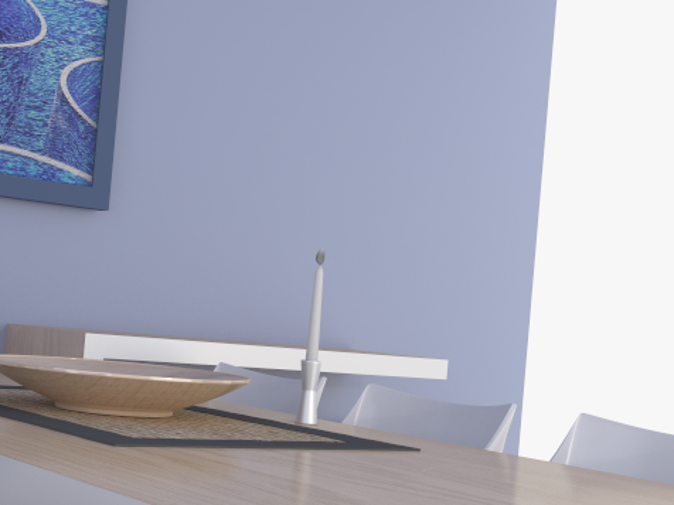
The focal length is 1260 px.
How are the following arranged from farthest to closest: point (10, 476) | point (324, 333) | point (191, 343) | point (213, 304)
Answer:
point (324, 333) → point (213, 304) → point (191, 343) → point (10, 476)

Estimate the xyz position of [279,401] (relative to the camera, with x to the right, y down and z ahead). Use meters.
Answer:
(-0.14, 0.38, 3.16)

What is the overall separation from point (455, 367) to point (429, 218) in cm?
56

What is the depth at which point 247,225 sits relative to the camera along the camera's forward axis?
404cm

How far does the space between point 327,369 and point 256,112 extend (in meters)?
0.92

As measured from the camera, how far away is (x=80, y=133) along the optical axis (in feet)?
11.7

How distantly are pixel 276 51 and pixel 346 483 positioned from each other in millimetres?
2725

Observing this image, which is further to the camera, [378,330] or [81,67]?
[378,330]

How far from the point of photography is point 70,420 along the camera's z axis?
78.9 inches

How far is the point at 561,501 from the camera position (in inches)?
63.0

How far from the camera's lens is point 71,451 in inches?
63.1

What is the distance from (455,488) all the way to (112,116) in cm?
228

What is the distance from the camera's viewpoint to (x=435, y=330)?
459 centimetres

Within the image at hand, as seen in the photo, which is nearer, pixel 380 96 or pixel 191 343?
pixel 191 343

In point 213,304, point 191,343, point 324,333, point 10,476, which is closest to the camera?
point 10,476

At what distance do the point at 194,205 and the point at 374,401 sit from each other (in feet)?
4.25

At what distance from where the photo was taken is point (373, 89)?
438 centimetres

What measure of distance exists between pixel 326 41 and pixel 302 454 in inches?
102

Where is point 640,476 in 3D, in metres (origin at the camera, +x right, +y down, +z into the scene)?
(0.54, 0.40, 2.32)

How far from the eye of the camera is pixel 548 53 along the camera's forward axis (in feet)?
16.3

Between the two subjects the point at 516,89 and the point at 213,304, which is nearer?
the point at 213,304

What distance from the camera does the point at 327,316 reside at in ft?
14.0

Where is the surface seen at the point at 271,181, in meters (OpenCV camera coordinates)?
(-0.22, -0.23, 4.10)
